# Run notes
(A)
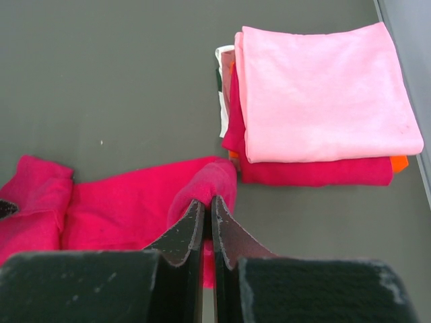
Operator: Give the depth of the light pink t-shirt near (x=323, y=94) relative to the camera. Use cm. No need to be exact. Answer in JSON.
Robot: {"estimate_cm": 33}
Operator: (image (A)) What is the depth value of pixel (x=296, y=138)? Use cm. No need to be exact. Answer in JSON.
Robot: {"estimate_cm": 31}
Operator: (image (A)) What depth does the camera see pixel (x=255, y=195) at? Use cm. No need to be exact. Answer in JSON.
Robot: {"estimate_cm": 41}
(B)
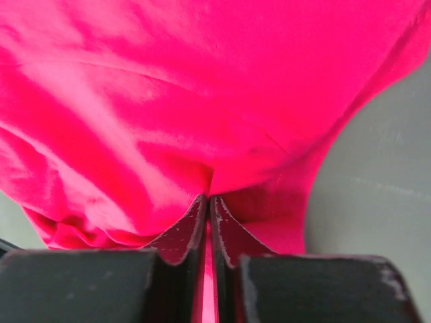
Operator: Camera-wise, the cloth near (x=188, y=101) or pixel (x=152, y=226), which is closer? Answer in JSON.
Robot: {"estimate": "cloth near (x=188, y=101)"}
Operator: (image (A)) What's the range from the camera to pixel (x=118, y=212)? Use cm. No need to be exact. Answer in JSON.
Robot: {"estimate_cm": 39}
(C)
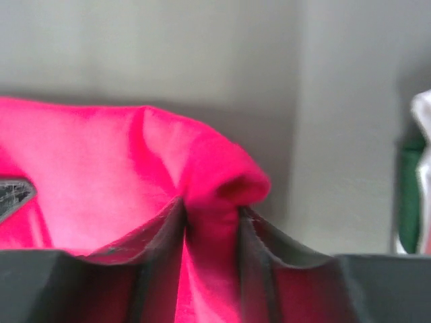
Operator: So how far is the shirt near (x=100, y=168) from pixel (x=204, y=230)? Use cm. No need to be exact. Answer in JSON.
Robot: {"estimate_cm": 8}
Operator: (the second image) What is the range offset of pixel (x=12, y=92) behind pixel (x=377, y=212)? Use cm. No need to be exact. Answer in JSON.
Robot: {"estimate_cm": 5}
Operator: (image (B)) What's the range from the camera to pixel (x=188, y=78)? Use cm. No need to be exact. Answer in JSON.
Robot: {"estimate_cm": 14}
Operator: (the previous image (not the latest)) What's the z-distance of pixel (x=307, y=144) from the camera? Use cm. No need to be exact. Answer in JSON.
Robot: {"estimate_cm": 13}
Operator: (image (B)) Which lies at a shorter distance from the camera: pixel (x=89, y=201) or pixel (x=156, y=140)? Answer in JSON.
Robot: {"estimate": "pixel (x=156, y=140)"}
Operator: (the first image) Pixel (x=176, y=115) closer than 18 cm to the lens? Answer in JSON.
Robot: {"estimate": false}
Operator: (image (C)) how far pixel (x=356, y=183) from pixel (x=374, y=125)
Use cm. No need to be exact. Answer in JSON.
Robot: {"estimate_cm": 3}
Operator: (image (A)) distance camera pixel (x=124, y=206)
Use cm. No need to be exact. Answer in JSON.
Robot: {"estimate_cm": 39}
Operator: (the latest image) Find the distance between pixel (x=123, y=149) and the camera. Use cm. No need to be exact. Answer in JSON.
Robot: {"estimate_cm": 15}
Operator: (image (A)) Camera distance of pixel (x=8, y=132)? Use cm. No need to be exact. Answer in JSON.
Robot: {"estimate_cm": 44}
